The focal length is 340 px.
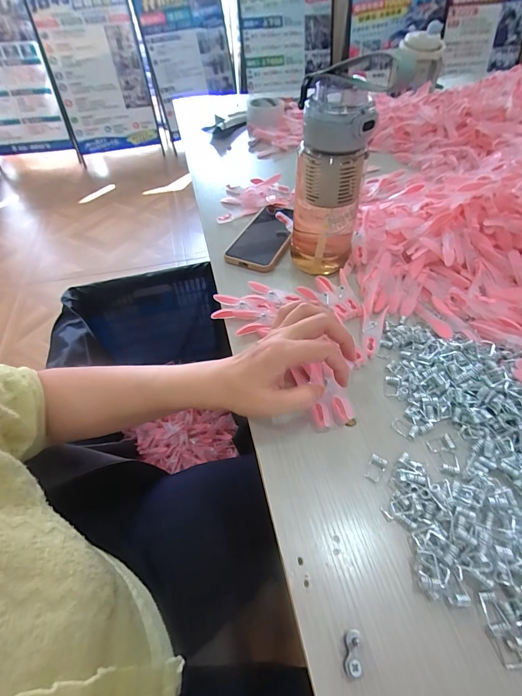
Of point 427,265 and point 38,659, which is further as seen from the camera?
point 427,265

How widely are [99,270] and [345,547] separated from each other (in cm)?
173.1

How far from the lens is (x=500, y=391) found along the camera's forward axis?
0.321 meters

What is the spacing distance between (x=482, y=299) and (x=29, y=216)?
2.340m

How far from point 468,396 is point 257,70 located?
7.770ft

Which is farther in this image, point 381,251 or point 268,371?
point 381,251

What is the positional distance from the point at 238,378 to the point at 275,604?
374 mm

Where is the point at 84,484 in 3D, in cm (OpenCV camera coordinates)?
(-26.1, 20.2, 49.7)

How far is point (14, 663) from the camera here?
6.56 inches

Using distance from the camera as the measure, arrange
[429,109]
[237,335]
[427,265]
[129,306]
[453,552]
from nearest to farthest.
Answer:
[453,552] → [237,335] → [427,265] → [429,109] → [129,306]

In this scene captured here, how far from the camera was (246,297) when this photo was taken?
1.393 ft

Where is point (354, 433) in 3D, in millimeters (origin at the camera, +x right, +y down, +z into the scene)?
(89, 82, 321)

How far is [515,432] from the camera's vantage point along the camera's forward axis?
0.987 feet

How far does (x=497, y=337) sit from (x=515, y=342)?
0.054 feet

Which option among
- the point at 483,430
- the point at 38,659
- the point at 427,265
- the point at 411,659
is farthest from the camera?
the point at 427,265

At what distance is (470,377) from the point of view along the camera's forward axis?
0.333 m

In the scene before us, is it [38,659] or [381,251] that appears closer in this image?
[38,659]

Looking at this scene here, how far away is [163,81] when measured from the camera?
2.044 metres

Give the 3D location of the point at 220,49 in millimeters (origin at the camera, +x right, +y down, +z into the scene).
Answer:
(-253, -1874, 2111)

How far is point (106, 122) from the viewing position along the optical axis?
6.741ft

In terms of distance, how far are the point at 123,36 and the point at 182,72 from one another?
388mm

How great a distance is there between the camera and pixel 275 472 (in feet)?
0.991

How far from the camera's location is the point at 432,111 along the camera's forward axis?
0.691 m
